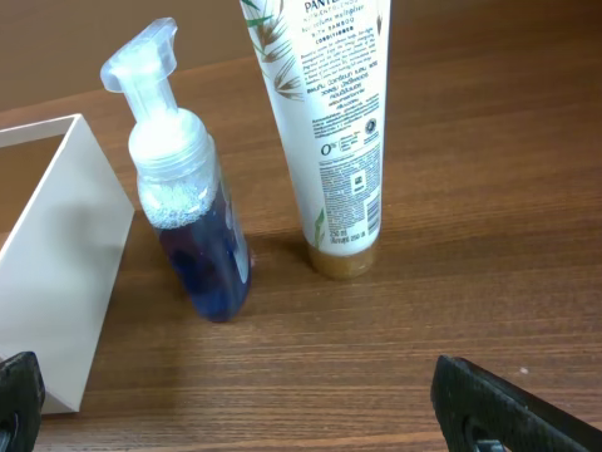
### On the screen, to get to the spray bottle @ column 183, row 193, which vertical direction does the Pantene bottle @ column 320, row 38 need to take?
down

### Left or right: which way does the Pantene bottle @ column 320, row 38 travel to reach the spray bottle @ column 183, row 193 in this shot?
left

